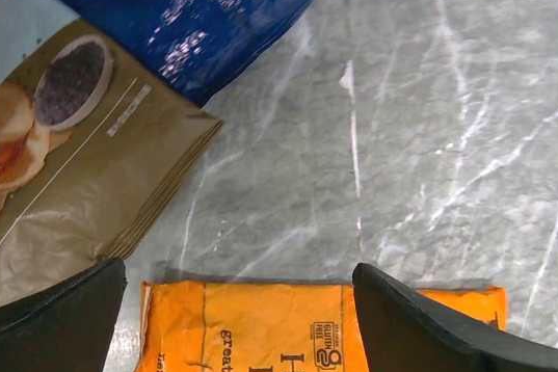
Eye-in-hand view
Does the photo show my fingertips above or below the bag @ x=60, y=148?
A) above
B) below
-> B
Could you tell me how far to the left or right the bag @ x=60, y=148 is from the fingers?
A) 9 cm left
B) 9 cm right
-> A
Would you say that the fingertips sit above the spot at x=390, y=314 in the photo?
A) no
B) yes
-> B
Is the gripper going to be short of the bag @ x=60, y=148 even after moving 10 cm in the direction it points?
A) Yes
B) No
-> B
